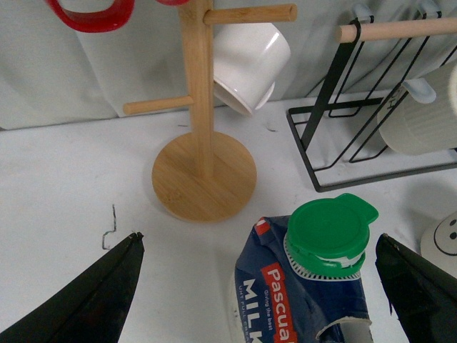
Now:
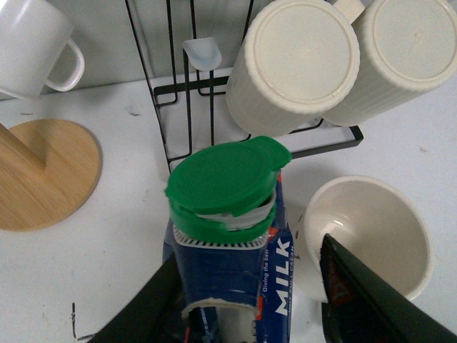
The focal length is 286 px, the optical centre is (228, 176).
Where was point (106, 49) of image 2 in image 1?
hidden
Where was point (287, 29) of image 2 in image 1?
out of view
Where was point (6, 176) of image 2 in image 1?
[183, 177]
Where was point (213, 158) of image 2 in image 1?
moved
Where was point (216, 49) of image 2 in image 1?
[429, 87]
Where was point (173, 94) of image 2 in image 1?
[303, 115]
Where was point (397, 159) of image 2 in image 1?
out of view
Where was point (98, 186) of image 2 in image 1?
[254, 189]
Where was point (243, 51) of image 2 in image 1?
[446, 90]
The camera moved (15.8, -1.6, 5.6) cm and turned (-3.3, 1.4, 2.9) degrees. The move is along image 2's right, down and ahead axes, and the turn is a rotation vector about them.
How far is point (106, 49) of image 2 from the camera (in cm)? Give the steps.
Same point in image 1: hidden, so can't triangulate
Depth by eye ≈ 28.9 cm
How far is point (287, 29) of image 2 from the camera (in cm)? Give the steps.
Same point in image 1: out of view, so can't triangulate
Depth by eye ≈ 17.2 cm
